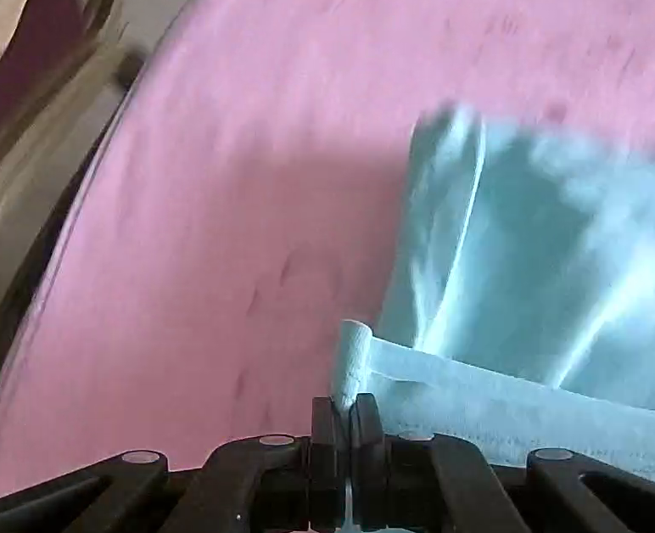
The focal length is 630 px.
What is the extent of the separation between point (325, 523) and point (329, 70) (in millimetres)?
281

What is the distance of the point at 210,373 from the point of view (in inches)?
8.76

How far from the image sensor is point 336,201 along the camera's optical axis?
27.4 cm

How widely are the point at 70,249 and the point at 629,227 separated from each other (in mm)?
235

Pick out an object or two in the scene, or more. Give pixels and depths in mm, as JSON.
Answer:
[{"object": "chair", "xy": [36, 19], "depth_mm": 297}]

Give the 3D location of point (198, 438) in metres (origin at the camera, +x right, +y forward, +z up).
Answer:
(-0.044, 0.207, -0.058)

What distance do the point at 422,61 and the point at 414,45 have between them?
1.8cm

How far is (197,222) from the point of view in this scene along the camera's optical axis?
0.877ft

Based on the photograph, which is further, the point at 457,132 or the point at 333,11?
the point at 333,11

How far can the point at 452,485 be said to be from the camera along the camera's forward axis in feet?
0.29

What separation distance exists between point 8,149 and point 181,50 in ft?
0.42

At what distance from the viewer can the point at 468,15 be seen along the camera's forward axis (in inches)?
14.97

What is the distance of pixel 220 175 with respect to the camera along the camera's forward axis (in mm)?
286

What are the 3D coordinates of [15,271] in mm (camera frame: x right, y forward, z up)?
(-140, 261, -2)

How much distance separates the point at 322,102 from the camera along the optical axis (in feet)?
1.04

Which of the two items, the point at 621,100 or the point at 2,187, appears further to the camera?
the point at 621,100

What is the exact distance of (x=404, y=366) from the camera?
17.2cm

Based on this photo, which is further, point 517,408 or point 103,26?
point 103,26
